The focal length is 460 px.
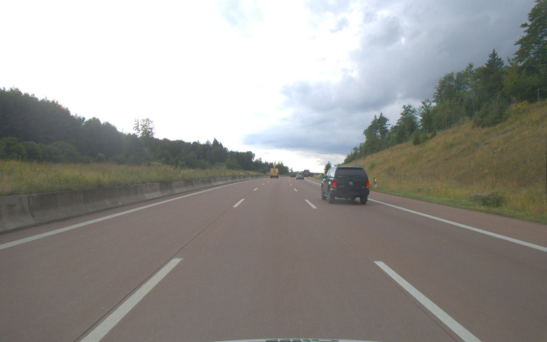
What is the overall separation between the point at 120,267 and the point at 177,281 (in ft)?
4.54

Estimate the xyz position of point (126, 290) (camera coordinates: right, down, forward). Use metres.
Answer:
(-1.92, 1.49, 5.86)

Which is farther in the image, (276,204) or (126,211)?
(276,204)

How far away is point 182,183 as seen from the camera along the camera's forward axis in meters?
32.5

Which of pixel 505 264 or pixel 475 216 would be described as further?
pixel 475 216

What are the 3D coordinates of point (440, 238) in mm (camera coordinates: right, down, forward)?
(3844, 1576, 10894)

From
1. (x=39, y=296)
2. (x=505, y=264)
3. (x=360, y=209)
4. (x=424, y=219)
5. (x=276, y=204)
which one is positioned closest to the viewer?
(x=39, y=296)

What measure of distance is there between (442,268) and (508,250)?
2.74 meters

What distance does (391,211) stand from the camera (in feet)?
59.9

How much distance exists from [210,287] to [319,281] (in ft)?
4.96

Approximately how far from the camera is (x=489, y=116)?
50612mm

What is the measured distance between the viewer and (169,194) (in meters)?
27.6

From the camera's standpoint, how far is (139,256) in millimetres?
8112

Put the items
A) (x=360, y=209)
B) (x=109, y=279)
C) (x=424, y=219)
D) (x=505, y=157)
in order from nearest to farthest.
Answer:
(x=109, y=279)
(x=424, y=219)
(x=360, y=209)
(x=505, y=157)

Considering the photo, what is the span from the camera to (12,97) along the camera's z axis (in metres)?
74.6

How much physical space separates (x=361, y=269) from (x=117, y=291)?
3.63m

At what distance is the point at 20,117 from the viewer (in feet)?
238

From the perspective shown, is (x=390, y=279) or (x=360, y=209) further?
(x=360, y=209)

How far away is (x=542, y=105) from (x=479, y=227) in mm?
39306

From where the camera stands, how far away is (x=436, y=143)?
196 ft

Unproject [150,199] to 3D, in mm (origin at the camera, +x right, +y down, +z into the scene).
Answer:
(-6488, 1514, 23453)

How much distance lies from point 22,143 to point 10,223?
6306cm

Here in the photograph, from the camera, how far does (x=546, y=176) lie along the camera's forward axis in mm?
25221
